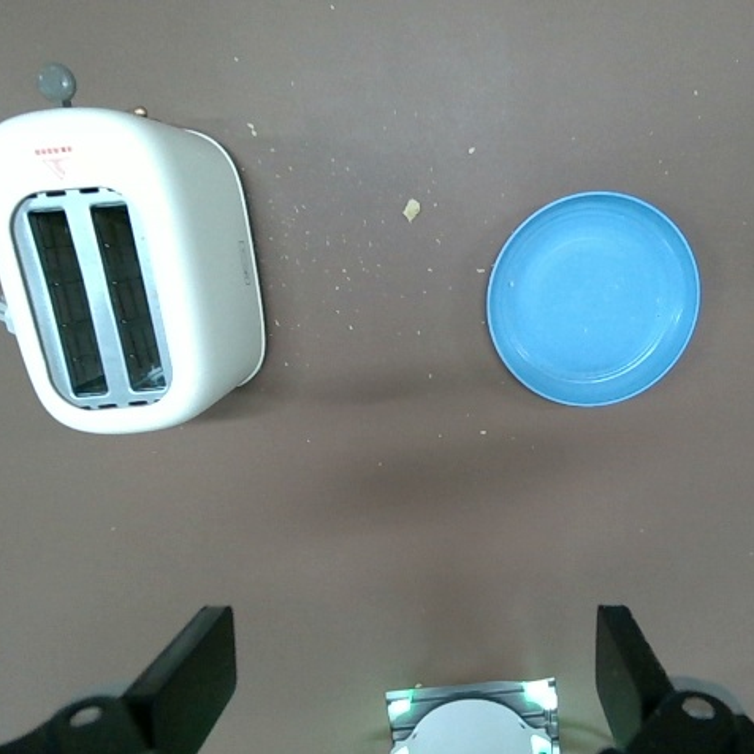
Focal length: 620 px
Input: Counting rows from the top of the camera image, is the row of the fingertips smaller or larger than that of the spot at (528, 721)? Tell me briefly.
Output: The row number is smaller for the fingertips.
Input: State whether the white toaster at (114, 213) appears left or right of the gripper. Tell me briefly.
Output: Looks like left.
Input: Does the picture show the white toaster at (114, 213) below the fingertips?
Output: No.
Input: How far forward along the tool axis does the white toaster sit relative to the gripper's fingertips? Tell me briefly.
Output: About 28.0 cm, forward only.
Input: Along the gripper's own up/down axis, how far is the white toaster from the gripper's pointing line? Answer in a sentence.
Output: It's 16.1 cm up.
